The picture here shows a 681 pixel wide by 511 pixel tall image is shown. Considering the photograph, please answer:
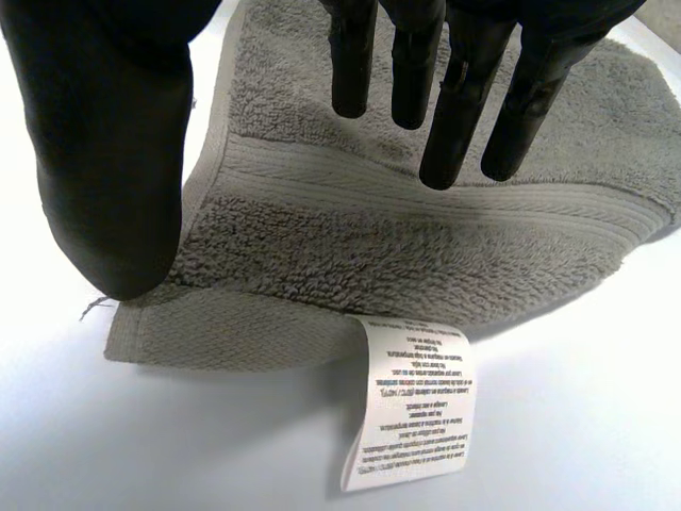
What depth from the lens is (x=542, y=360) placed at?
16.9 centimetres

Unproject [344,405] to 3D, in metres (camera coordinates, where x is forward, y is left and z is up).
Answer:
(0.140, -0.003, -0.051)

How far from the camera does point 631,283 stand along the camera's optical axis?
0.20 metres

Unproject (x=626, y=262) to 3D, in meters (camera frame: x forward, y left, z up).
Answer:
(0.212, -0.148, -0.005)

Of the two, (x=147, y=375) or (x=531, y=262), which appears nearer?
(x=147, y=375)

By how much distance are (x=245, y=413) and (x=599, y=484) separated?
12.9 cm

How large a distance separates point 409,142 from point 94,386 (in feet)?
0.52

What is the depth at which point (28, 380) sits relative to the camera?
12.3 centimetres

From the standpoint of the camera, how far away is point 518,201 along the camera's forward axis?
7.72 inches

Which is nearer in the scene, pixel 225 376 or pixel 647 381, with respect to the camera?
pixel 225 376

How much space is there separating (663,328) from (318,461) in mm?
175

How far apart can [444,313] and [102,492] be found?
0.12 meters

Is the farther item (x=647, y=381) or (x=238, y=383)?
(x=647, y=381)

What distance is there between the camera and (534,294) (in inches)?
6.73

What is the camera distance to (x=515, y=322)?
0.17m

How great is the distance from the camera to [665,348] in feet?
0.62

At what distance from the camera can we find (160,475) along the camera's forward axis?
0.12 meters
